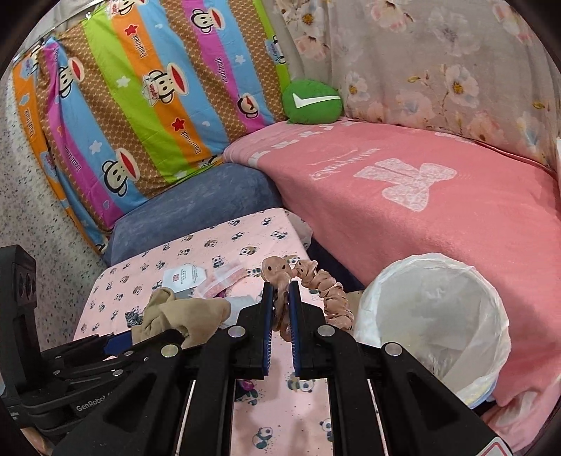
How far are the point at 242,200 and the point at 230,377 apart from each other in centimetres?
79.6

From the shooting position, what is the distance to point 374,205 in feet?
1.395

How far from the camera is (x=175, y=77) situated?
0.714 metres

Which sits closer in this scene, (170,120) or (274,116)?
(170,120)

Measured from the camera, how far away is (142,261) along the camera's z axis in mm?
540

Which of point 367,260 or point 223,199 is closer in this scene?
point 367,260

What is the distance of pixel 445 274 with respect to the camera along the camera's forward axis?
0.968 feet

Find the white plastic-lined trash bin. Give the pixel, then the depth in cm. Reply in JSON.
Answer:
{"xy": [433, 308], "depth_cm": 34.0}

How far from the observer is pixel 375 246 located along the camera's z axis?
45.4 centimetres

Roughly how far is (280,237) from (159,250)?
36.0 centimetres

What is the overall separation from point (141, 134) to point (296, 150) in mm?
707

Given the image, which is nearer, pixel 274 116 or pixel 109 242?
pixel 109 242

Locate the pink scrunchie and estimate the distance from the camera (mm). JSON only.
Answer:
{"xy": [325, 290], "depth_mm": 132}

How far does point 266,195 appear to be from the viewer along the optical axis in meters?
0.867

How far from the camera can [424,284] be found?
0.327 m

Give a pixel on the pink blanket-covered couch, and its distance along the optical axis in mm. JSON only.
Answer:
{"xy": [438, 210], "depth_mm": 354}

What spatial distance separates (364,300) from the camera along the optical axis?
11.04 inches

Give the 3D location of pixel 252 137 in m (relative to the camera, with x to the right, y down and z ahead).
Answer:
(-0.158, -0.527, 1.073)

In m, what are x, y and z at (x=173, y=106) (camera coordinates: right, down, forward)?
(-0.505, -0.602, 0.788)

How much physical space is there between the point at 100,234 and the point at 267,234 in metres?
0.969
